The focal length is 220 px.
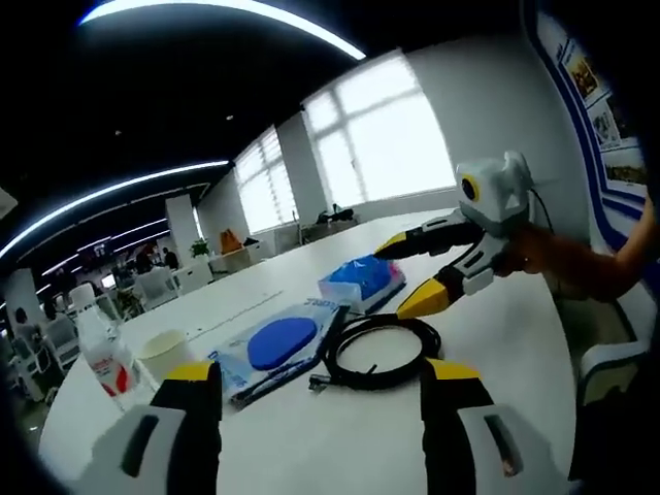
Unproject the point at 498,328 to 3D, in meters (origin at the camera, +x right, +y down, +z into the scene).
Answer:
(0.201, 0.077, 0.186)

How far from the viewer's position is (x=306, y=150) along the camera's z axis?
307.3 centimetres

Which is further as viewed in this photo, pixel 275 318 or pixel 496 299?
pixel 275 318

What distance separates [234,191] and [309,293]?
5.010m

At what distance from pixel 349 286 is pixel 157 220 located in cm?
580.8

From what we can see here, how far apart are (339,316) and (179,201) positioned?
18.488 ft

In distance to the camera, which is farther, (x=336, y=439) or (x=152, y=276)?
(x=152, y=276)

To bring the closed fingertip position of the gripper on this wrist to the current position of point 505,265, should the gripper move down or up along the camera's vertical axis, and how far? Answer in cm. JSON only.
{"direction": "up", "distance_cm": 4.7}

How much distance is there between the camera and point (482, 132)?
57.25 inches

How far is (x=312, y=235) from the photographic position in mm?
2848

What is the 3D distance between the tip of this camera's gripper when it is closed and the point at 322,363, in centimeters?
13.5

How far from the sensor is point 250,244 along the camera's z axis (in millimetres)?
3378

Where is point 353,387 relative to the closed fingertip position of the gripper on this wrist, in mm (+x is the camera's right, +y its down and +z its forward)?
(29, 69, 60)

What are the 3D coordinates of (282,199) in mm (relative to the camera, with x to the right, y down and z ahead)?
(-786, -1133, 3780)

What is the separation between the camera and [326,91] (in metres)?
2.529

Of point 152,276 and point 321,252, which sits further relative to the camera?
point 152,276

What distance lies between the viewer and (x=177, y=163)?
3.410m

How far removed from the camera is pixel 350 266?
0.365 m

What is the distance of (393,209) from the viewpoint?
248.3cm

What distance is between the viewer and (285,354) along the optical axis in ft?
0.843

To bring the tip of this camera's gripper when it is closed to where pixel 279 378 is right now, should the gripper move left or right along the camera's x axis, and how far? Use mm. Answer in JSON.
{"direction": "left", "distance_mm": 49}

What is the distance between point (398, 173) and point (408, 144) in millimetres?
383

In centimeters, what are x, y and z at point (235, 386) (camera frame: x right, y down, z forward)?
(-10.0, 13.8, 20.1)

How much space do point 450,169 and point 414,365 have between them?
2.383 meters

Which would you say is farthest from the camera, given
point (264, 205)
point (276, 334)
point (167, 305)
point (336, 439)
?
point (264, 205)

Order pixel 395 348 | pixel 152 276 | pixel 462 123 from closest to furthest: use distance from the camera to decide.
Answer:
pixel 395 348
pixel 462 123
pixel 152 276

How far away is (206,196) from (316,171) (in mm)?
4131
